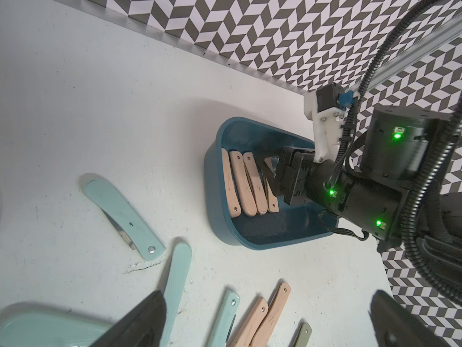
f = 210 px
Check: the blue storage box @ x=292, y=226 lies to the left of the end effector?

no

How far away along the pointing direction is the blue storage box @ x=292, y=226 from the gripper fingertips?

252 millimeters

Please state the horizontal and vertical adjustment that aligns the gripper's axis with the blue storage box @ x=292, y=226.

right by 63 millimeters, down by 167 millimeters

